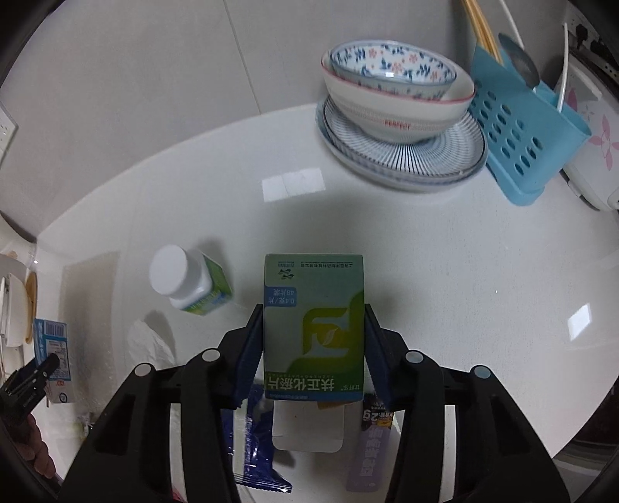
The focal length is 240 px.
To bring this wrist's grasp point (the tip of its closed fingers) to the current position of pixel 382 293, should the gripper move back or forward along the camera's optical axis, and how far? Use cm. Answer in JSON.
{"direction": "forward", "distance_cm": 4.9}

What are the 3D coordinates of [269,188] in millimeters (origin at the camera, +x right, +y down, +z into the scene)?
(-44, -64, 226)

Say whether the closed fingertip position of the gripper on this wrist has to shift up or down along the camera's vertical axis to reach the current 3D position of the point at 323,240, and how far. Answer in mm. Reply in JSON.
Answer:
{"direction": "up", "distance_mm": 47}

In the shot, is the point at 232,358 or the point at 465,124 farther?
the point at 465,124

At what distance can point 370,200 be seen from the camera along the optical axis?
209 millimetres

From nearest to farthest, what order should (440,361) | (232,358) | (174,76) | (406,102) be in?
(232,358), (406,102), (440,361), (174,76)

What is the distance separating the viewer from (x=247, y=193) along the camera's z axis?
0.745 ft

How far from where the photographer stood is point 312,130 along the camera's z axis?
25.2cm

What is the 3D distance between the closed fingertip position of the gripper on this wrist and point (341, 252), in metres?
0.077

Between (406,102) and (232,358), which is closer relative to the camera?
(232,358)

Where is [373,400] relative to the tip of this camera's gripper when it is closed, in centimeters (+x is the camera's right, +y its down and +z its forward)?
(4.2, 7.2, 1.8)

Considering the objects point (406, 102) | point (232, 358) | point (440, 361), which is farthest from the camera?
point (440, 361)

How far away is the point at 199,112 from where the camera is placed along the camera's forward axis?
24.0 centimetres

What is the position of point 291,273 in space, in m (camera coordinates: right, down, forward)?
(-0.011, 0.009, 0.108)

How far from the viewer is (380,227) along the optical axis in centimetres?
19.8

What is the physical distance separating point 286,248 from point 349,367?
12.3 cm

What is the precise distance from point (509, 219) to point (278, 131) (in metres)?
0.279

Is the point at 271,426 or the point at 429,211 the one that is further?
the point at 429,211

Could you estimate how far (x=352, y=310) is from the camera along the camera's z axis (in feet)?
0.339

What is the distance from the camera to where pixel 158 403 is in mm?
51

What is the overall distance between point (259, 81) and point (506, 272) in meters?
0.332

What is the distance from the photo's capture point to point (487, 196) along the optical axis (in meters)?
0.198

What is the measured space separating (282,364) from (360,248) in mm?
121

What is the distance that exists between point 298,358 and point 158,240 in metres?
0.215

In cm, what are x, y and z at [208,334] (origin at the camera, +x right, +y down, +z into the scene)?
(-9.0, 6.9, 18.0)

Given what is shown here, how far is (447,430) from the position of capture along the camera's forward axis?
129mm

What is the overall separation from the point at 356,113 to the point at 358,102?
1.3 centimetres
